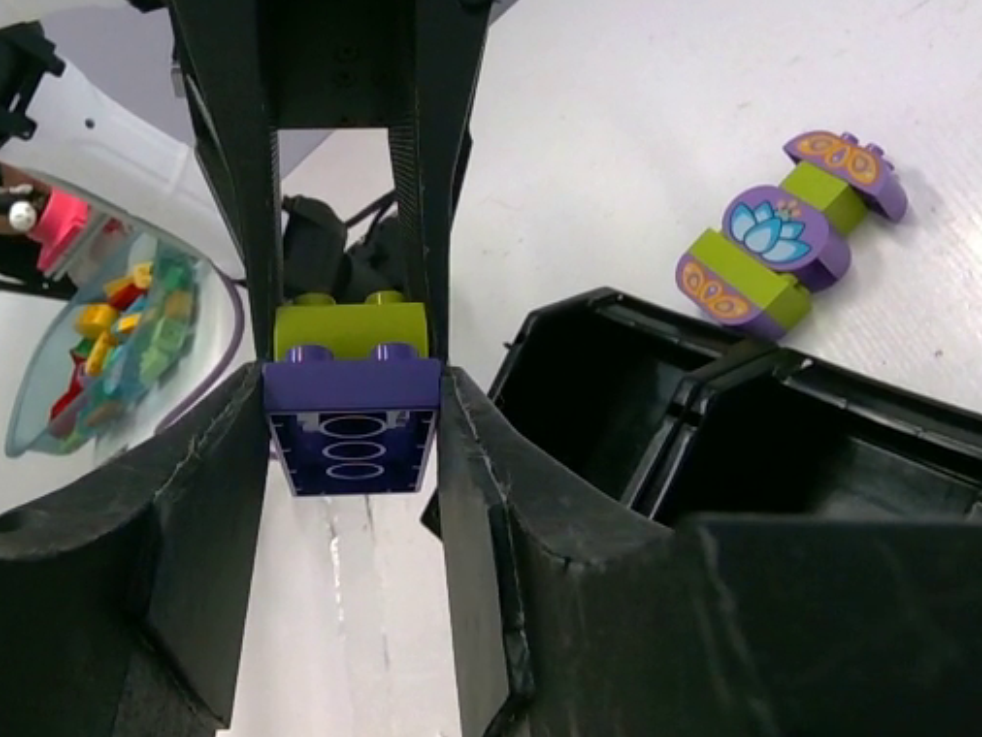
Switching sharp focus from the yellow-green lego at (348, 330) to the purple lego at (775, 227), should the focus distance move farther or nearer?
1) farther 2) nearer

1

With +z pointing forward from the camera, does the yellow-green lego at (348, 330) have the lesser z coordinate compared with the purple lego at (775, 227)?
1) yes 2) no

1

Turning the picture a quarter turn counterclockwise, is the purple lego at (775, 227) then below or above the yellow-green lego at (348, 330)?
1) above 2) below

1

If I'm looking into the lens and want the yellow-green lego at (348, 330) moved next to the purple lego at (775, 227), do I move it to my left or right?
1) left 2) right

1

